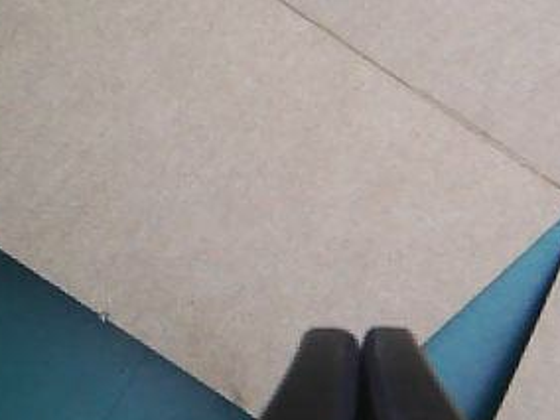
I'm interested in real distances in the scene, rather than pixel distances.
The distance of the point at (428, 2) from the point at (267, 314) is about 9 centimeters.
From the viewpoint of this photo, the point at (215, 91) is 25 centimeters away.
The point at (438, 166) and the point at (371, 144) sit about 2 centimeters from each other.
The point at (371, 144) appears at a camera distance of 25 centimeters.
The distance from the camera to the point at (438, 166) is 25 centimeters.
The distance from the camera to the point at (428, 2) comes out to 26 centimeters.
